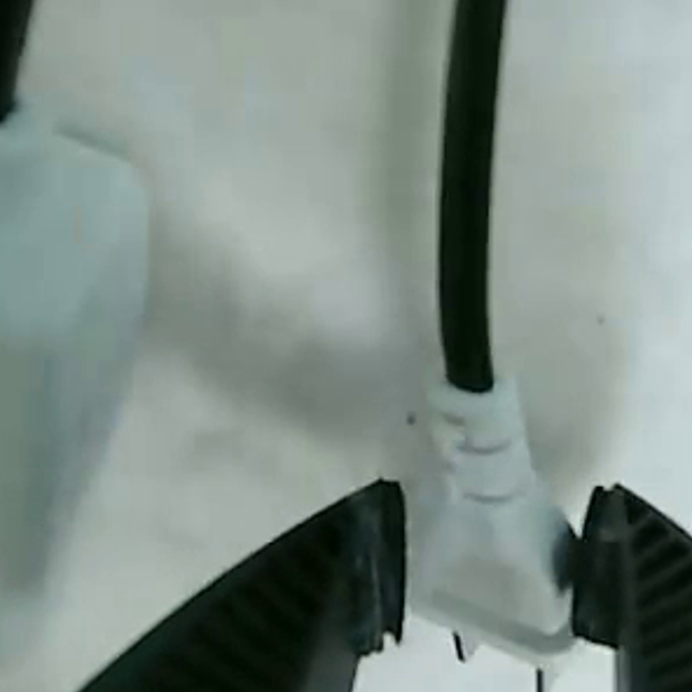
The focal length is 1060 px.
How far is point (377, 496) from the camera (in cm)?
12.2
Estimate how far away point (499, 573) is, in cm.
12.2
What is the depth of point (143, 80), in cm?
10.0
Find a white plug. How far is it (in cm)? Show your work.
Position in the image: (489, 538)
Opposite edges: (410, 536), (573, 536)
Span in the image = 573 - 410 = 163 px
Actual span ≈ 1.9 cm
Distance = focal length · actual span / span in the image = 1060 · 1.9 / 163 = 12.4 cm
